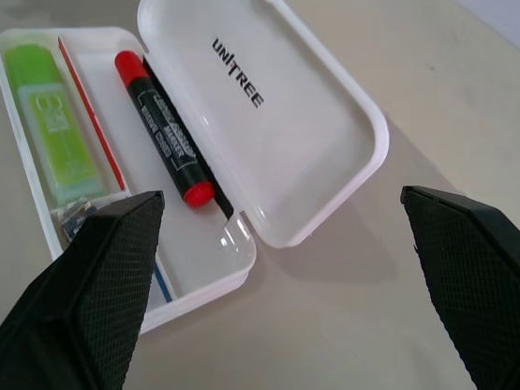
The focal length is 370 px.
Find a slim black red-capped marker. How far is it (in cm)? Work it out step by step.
Location: (178, 154)
Edges: (150, 135), (178, 120)
Apparent size = √((178 − 150)² + (135 − 120)²) = 32 px
Real size ≈ 1.8 cm
Distance = focal length × real size / apparent size = 370 × 1.8 / 32 = 20.8 cm
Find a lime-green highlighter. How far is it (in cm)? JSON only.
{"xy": [67, 165], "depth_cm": 17.7}
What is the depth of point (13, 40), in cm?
21.8
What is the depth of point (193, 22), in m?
0.216
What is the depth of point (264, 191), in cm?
18.6
